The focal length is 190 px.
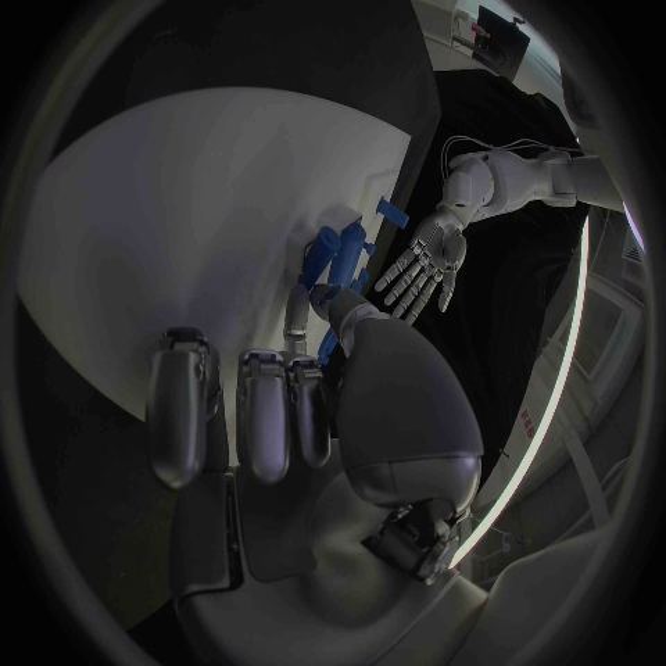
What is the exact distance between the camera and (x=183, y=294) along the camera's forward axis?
6.3cm

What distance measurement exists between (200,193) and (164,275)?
0.027 metres

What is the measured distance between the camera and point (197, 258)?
2.44 inches

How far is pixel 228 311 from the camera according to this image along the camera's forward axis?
0.095m

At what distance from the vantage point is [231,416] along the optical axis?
15.0 centimetres

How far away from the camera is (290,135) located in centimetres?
6.8

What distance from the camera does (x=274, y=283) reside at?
123 millimetres

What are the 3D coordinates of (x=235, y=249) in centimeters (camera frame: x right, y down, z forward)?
(-4.3, -3.1, 7.8)

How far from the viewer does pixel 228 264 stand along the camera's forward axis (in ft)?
0.258

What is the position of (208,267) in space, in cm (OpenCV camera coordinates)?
(-5.1, -2.2, 6.9)

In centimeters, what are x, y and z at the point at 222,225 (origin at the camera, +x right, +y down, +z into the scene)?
(-4.3, -3.5, 6.5)

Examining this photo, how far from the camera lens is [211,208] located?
0.186ft

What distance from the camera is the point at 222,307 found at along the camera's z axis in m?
0.089
